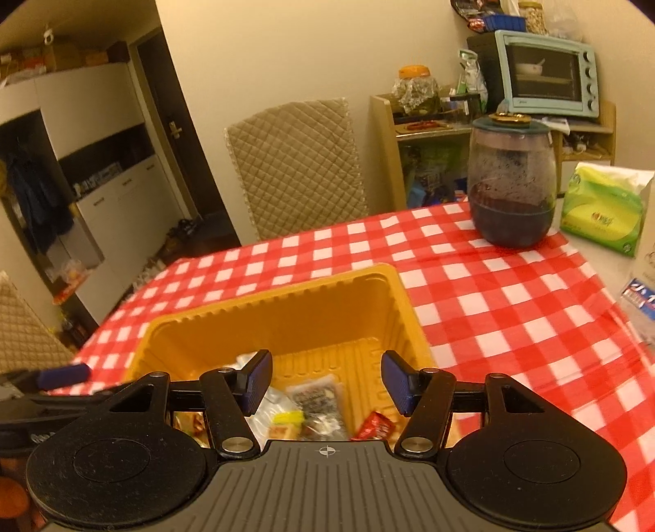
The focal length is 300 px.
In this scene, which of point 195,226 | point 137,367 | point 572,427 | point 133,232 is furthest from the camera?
point 195,226

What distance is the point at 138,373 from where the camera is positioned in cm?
25.2

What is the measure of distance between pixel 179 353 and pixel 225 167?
1129 mm

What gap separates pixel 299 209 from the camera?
1.078 m

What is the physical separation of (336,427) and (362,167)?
1162 millimetres

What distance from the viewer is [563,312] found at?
248 mm

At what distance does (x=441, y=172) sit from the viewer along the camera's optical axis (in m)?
1.150

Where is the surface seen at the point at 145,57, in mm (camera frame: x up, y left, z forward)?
(2258, 1828, 2027)

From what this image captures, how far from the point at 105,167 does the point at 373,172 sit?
2.336 meters

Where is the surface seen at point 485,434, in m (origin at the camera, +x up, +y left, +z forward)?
(-0.034, -0.035, 0.056)

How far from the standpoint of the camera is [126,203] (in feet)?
6.890

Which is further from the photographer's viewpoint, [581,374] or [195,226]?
[195,226]

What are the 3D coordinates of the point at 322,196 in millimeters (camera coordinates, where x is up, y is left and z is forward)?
(304, 18, 1051)

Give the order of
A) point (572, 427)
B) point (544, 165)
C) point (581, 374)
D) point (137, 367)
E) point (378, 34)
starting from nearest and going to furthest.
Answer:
point (572, 427) < point (581, 374) < point (137, 367) < point (544, 165) < point (378, 34)

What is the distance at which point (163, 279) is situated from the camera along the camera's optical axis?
0.526m

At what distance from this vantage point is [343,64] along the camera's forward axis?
0.961 meters

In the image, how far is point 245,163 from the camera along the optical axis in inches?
38.68

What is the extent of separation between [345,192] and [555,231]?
780mm

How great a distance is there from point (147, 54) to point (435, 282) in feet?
11.220

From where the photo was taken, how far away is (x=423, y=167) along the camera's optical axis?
3.733ft

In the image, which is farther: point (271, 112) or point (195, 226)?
point (195, 226)

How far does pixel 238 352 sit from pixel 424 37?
126.3 cm

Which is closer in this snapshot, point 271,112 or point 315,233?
point 315,233
